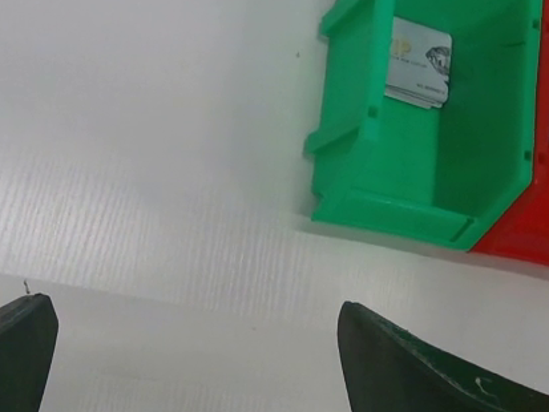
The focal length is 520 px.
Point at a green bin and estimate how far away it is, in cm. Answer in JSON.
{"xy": [431, 176], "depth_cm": 39.0}
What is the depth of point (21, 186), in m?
0.309
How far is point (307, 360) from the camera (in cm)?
35.1
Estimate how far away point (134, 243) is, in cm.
32.5
